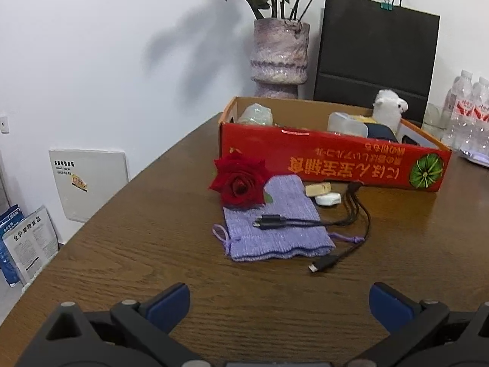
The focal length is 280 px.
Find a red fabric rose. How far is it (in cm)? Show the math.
Location: (241, 185)
Edge pixels: (215, 176), (265, 186)
Apparent size = sqrt((265 - 215)^2 + (186 - 176)^2) = 51 px
Actual size: about 5.0 cm
Distance from the camera = focal length * actual size / apparent size = 280 * 5.0 / 51 = 27.5 cm
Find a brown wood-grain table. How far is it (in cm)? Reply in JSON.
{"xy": [140, 249], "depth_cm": 22.3}
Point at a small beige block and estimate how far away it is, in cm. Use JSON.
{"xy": [317, 188], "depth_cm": 30.4}
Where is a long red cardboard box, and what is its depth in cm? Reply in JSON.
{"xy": [333, 159], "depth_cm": 33.8}
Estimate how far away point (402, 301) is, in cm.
10.4
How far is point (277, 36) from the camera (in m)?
0.48
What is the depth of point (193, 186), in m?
0.33
